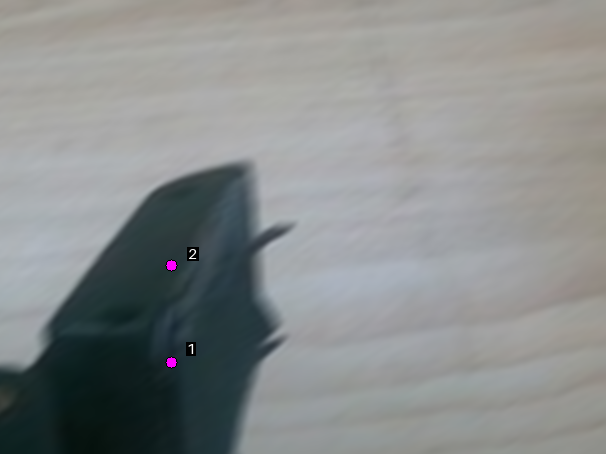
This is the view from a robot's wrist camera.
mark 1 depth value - 0.082 metres
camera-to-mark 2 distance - 0.091 metres
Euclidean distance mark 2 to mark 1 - 0.013 metres
